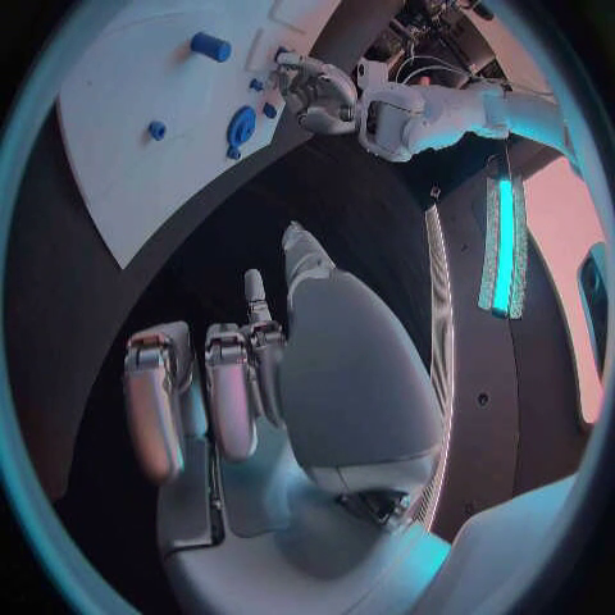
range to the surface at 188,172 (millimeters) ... 192
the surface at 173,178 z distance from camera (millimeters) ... 171
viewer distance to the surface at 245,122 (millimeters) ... 207
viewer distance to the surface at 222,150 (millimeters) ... 228
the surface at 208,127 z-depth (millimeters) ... 165
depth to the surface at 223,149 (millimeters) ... 229
